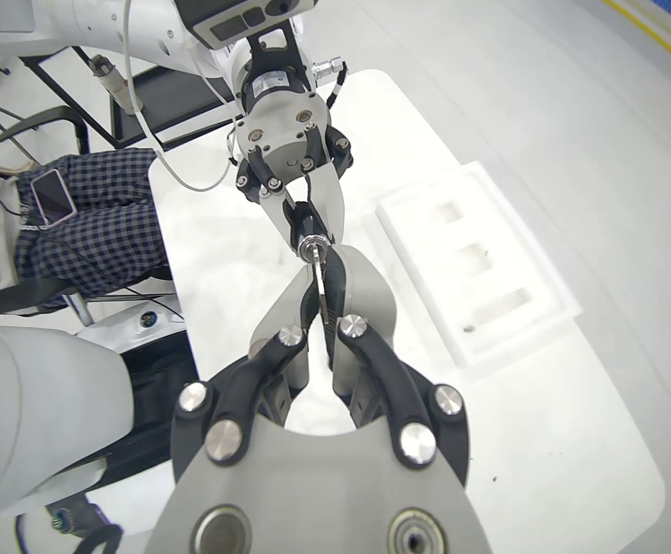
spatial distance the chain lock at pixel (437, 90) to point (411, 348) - chain lock not found
depth of the table at pixel (532, 447) - 37.7 cm
foam tray pixel - (435, 282)
